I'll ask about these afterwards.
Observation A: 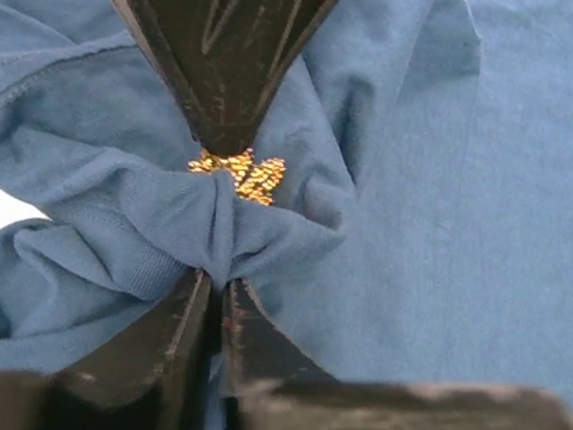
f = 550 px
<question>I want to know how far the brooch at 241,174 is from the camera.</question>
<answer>5.7 inches.</answer>
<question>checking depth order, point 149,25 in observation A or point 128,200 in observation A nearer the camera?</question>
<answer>That's point 149,25 in observation A.</answer>
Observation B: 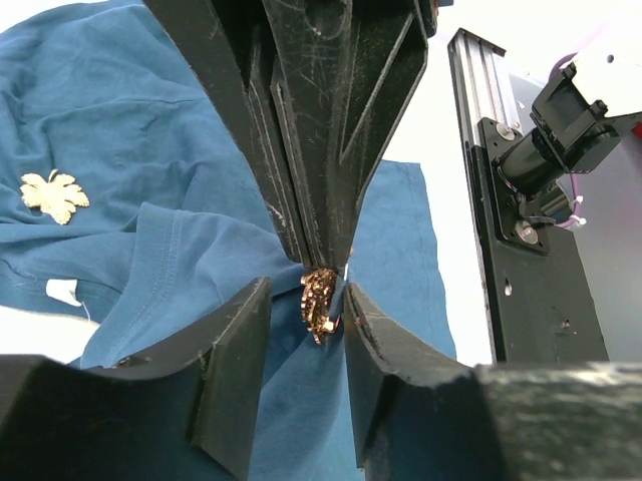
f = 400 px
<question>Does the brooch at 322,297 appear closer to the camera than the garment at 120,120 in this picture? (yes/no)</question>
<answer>yes</answer>
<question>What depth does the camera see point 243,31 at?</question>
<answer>Estimated at 3.6 inches.</answer>
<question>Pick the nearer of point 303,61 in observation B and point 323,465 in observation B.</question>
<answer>The nearer one is point 303,61 in observation B.</answer>
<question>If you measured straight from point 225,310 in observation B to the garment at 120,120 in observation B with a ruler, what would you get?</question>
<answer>Around 10.6 inches.</answer>
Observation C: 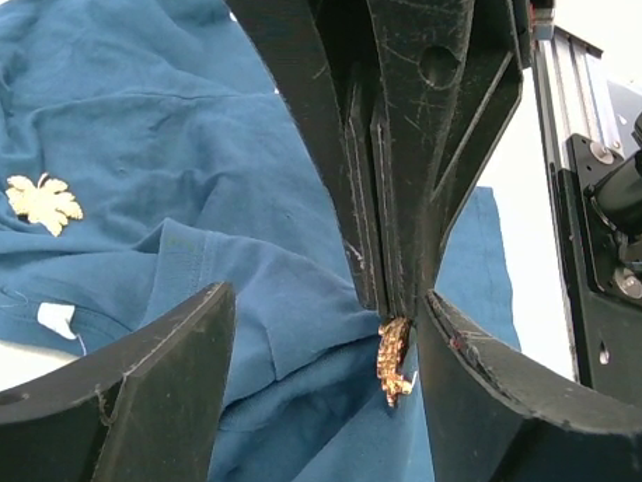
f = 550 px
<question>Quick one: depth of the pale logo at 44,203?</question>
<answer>The camera is 12.4 inches from the pale logo at 44,203.</answer>
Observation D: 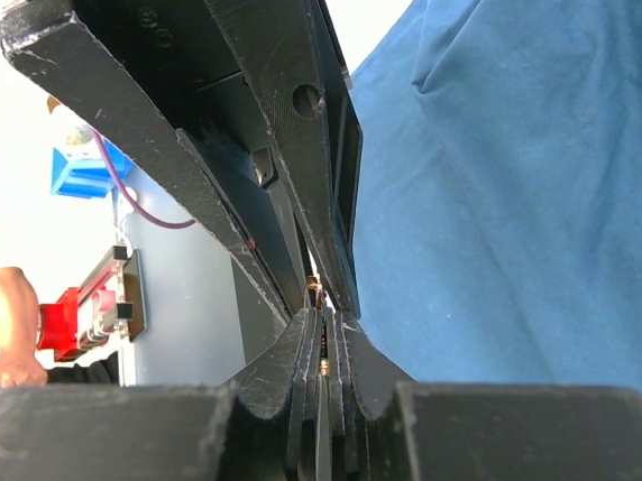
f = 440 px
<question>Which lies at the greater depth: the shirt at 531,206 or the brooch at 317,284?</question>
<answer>The shirt lies farther out.</answer>
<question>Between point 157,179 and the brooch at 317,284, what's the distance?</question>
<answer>Roughly 2.4 inches in a straight line.</answer>
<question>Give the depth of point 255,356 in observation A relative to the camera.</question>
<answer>Roughly 3.4 inches from the viewpoint.</answer>
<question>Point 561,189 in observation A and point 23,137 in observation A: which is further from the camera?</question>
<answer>The more distant is point 561,189 in observation A.</answer>
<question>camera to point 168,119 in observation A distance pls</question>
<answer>Its depth is about 7.0 inches.</answer>
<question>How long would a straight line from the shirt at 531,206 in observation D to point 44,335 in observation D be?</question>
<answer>Somewhere around 45.1 inches.</answer>
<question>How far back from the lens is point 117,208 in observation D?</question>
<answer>38.6 inches from the camera.</answer>
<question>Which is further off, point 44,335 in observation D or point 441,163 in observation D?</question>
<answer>Point 44,335 in observation D.</answer>
